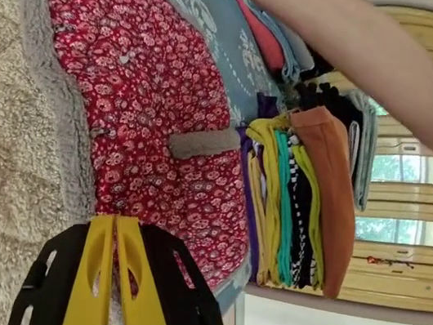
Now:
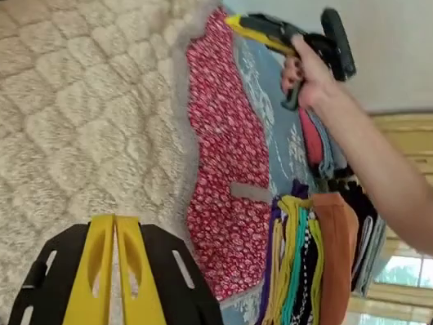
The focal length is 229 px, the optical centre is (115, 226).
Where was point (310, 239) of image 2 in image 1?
[297, 171]
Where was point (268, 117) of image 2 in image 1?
[208, 25]
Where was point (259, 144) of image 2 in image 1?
[202, 62]
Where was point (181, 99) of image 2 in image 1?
[38, 33]
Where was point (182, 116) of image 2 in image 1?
[44, 60]
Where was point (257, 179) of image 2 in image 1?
[211, 116]
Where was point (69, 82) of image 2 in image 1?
out of view
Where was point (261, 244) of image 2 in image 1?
[236, 213]
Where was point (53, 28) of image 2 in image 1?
out of view
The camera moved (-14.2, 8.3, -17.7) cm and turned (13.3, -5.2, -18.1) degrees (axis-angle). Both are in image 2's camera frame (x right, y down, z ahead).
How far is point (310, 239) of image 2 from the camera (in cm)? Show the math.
In image 1: (297, 171)
Lens distortion: too large to triangulate
Depth by eye ≈ 62.6 cm
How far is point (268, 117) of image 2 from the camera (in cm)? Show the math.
In image 1: (208, 25)
Lens distortion: too large to triangulate
Depth by eye ≈ 75.2 cm
